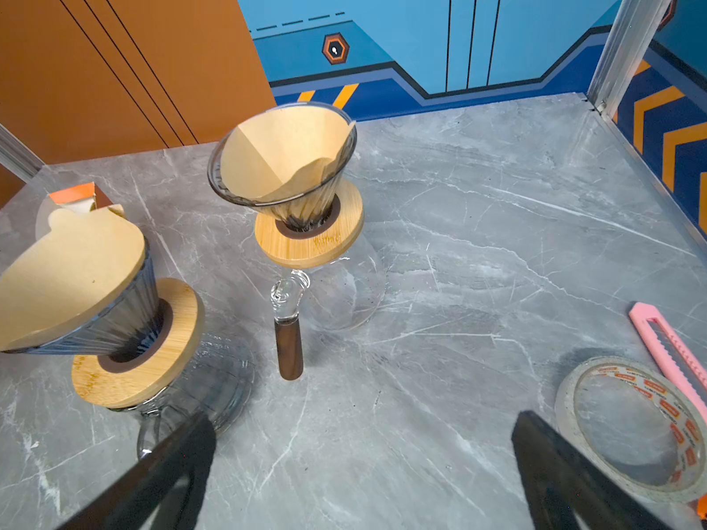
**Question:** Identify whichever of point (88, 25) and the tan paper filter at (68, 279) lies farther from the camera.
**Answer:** Point (88, 25)

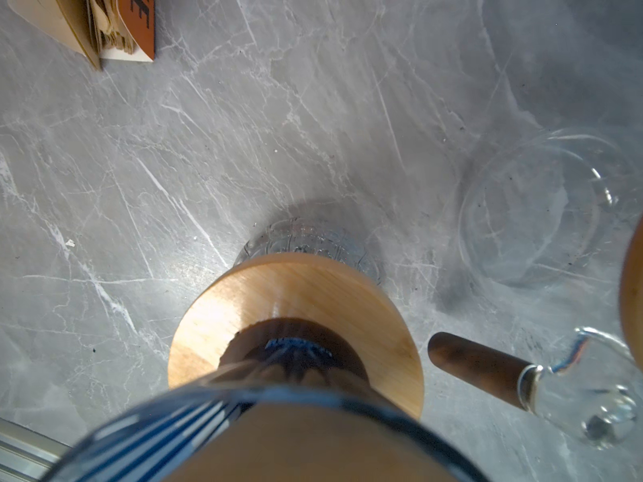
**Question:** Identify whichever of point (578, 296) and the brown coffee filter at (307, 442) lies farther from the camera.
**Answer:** Point (578, 296)

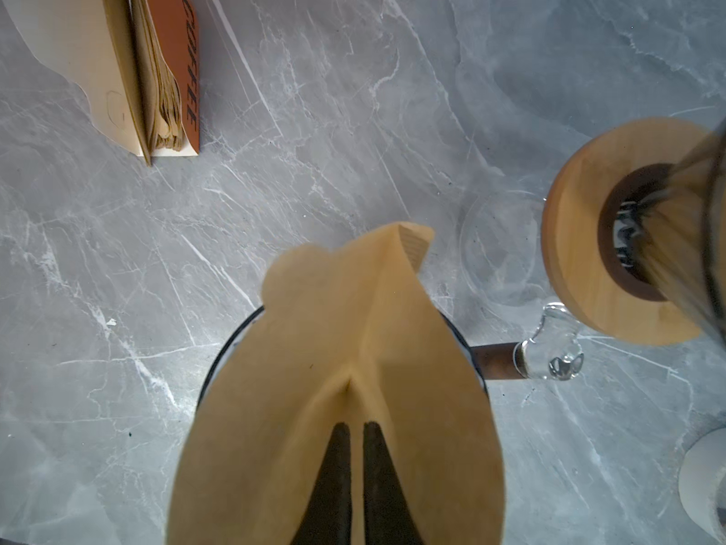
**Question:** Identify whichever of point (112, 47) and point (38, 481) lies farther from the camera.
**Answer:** Point (38, 481)

